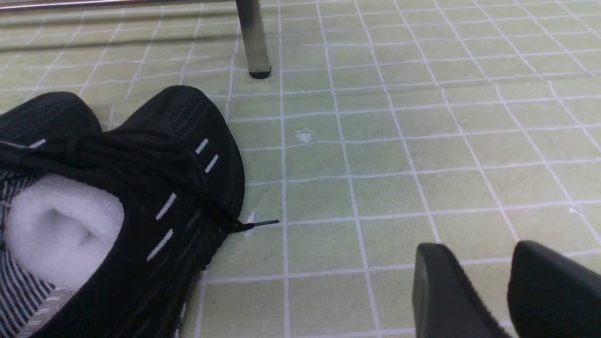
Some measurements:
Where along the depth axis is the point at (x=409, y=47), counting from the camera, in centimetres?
Approx. 52.6cm.
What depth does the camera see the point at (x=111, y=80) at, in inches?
Approx. 20.4in.
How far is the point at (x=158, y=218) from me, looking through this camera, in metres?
Approx. 0.262m.
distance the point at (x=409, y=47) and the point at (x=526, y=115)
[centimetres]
Approx. 17.1cm.
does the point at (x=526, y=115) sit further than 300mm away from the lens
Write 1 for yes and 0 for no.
1
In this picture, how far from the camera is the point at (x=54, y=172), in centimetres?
Approx. 24.8cm.
